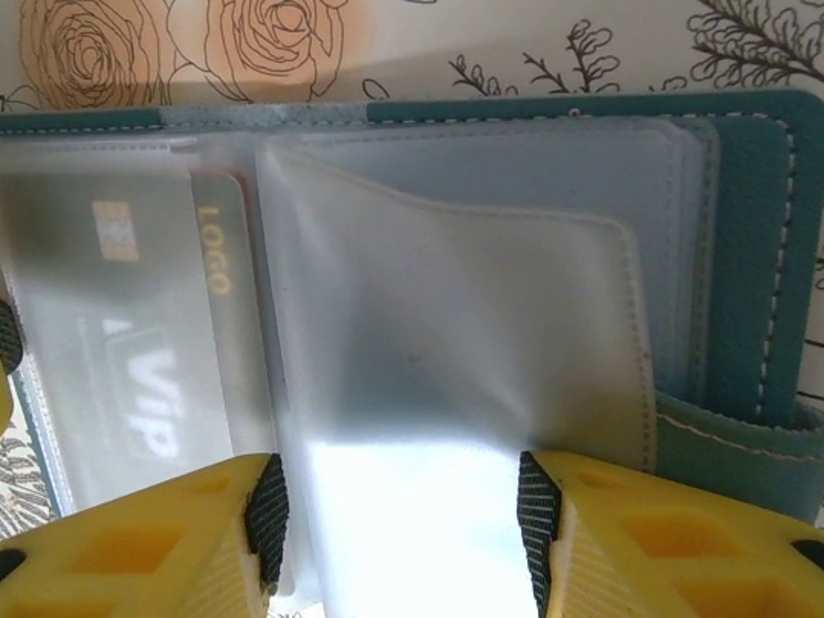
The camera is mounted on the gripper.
The distance from the fingertips to the card holder at (762, 266) is 0.059 m.
Centering the claw on the grey credit card at (118, 343) means moving it 0.054 m left and 0.008 m up.
To be level with the grey credit card at (118, 343), the gripper must still advance 0.025 m.
